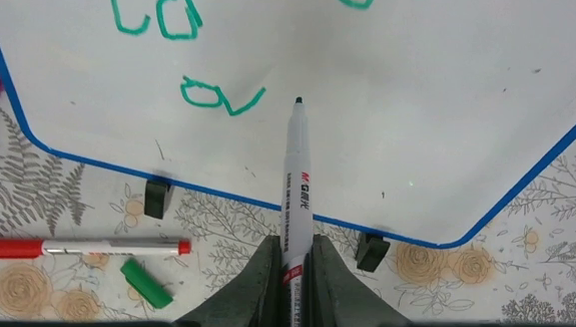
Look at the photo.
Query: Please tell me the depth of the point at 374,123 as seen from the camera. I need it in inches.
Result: About 9.2 inches.
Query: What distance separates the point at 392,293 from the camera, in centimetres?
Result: About 31.8 centimetres.
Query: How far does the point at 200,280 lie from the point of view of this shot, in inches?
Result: About 12.2 inches.
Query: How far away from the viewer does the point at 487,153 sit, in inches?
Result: About 9.1 inches.
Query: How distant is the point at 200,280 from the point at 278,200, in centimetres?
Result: About 8.5 centimetres.
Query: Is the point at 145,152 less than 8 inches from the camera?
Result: Nope.
